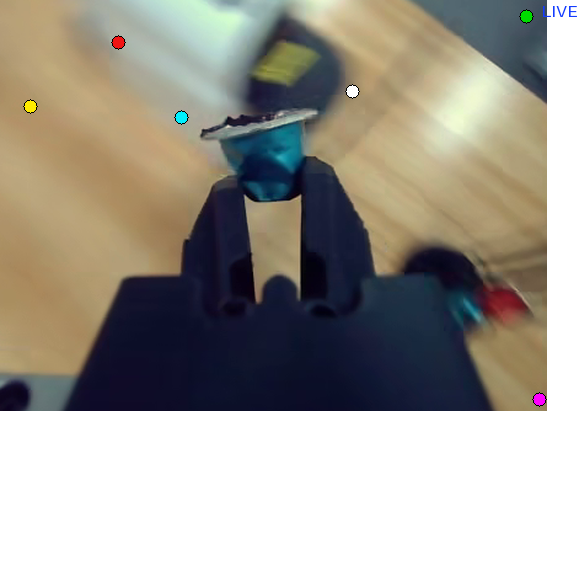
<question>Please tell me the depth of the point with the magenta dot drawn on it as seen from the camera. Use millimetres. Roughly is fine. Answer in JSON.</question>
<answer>{"estimate_mm": 427}</answer>
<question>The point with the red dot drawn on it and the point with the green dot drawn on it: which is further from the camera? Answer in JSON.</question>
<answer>{"estimate": "point with the green dot drawn on it"}</answer>
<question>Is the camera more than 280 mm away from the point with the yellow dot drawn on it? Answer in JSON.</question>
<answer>{"estimate": true}</answer>
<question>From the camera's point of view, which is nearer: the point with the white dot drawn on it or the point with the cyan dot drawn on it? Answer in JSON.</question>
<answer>{"estimate": "point with the cyan dot drawn on it"}</answer>
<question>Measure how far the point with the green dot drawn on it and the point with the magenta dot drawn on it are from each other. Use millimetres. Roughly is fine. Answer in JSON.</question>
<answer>{"estimate_mm": 1952}</answer>
